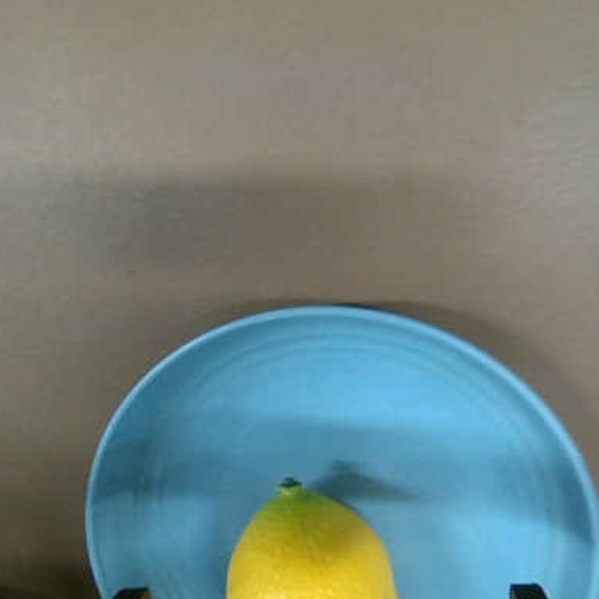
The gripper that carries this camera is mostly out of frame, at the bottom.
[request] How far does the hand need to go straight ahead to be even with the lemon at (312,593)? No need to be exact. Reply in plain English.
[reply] Still 3 centimetres.
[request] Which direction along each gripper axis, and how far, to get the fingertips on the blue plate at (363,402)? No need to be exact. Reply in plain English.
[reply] The move is 1 centimetre to the right, 4 centimetres up and 7 centimetres forward.
